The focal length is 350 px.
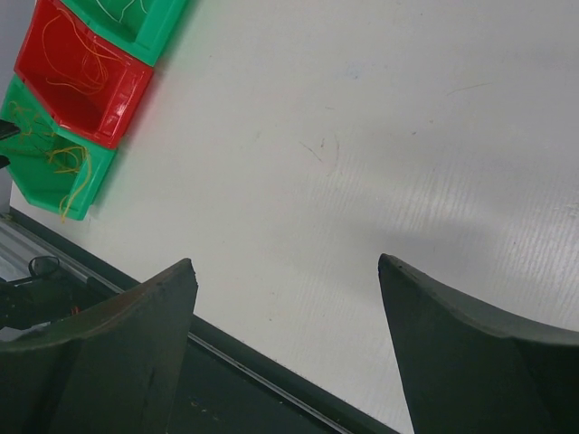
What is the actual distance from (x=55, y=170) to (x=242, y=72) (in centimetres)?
33.7

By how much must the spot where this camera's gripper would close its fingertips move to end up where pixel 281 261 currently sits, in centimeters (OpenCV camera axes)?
(-0.8, 2.4, 21.7)

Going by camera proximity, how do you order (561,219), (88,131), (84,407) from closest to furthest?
1. (84,407)
2. (561,219)
3. (88,131)

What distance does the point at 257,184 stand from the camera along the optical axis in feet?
1.243

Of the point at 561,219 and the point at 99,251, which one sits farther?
the point at 99,251

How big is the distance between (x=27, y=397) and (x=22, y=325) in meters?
0.530

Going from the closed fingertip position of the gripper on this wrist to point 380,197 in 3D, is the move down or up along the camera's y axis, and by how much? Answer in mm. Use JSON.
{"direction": "up", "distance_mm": 39}

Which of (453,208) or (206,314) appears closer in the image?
(453,208)

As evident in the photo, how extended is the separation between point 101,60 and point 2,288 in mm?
333

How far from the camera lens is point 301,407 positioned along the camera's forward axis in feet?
1.174

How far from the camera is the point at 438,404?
9.2 cm

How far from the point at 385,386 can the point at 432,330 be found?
0.256 m

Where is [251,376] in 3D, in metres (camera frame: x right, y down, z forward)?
(-0.042, 0.170, 0.386)

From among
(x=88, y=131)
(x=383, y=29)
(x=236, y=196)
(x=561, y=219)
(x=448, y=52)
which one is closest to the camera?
(x=561, y=219)

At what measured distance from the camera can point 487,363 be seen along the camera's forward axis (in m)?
0.069

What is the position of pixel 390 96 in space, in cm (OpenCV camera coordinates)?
(8.8, -11.1, 31.0)

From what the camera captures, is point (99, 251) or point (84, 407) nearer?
point (84, 407)

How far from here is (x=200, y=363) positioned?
420mm

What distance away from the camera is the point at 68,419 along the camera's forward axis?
0.218 feet

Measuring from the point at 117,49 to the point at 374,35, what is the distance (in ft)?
0.935

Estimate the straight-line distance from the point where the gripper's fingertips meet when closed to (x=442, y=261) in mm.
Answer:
192

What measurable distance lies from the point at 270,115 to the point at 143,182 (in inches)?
8.16

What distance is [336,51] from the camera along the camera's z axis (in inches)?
13.12

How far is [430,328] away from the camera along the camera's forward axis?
96 mm

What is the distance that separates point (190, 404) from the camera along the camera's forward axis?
0.429 metres

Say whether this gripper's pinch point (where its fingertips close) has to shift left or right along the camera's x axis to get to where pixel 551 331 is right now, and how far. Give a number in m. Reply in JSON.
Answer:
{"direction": "right", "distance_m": 0.055}

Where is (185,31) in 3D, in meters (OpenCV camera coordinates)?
(-0.127, -0.231, 0.424)
